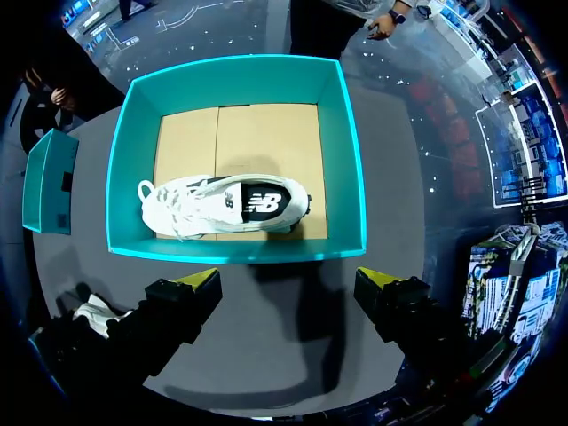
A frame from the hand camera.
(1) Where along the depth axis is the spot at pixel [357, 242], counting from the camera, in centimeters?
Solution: 23.0
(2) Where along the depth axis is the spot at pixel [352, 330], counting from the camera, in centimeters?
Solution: 34.8
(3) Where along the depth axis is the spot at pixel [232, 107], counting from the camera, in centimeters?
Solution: 34.9
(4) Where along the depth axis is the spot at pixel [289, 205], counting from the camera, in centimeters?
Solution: 22.6
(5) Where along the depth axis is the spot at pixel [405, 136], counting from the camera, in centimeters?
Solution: 40.7
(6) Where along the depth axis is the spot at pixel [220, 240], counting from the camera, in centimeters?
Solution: 32.6
